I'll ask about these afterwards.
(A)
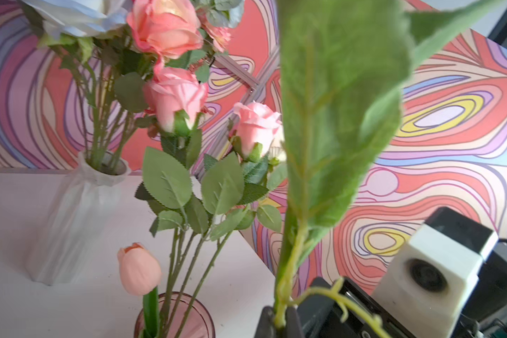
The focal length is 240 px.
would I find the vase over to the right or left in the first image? Left
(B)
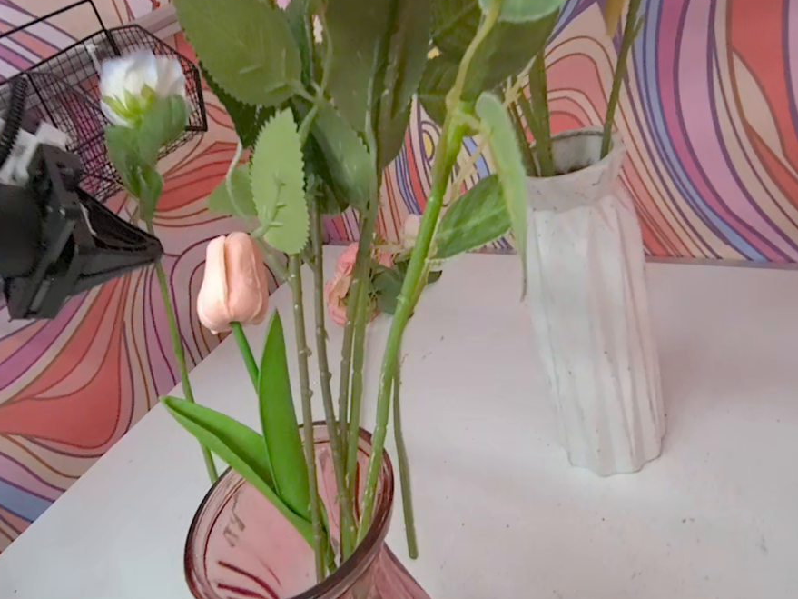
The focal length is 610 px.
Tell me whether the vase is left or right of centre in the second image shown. Right
